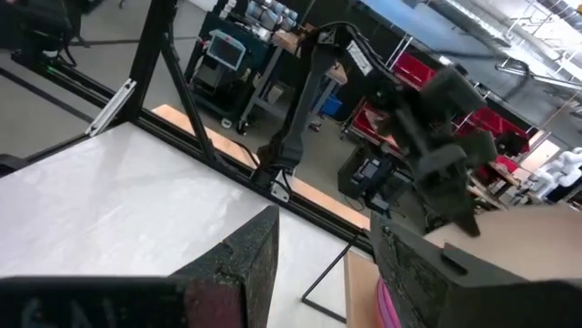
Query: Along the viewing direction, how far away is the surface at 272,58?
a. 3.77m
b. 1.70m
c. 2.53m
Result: c
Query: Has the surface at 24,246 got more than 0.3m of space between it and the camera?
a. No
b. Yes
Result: b
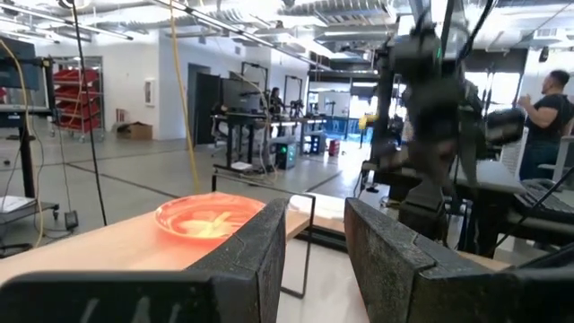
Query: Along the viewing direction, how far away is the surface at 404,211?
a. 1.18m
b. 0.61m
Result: b
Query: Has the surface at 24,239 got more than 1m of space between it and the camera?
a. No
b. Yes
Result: b
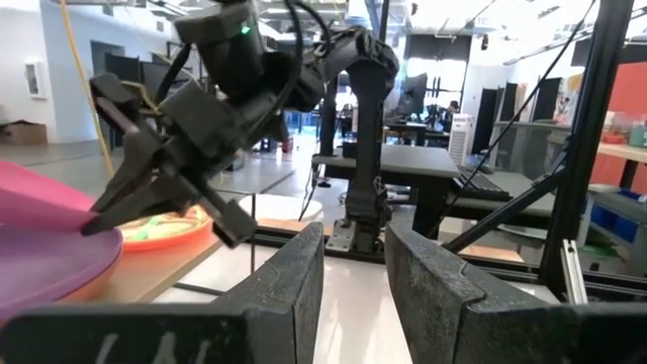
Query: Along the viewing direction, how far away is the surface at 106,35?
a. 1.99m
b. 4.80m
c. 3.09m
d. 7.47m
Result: b
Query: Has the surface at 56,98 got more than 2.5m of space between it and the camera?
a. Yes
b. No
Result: a
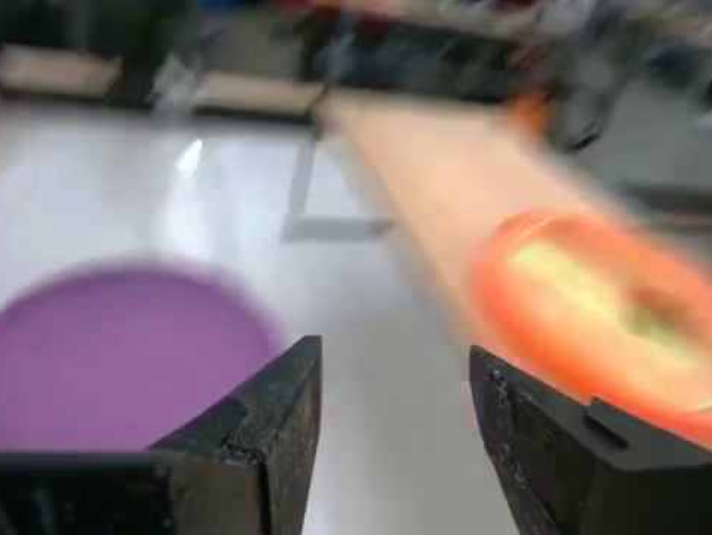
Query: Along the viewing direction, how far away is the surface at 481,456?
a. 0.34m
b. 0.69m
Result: a
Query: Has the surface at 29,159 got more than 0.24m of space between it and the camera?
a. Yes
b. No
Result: a
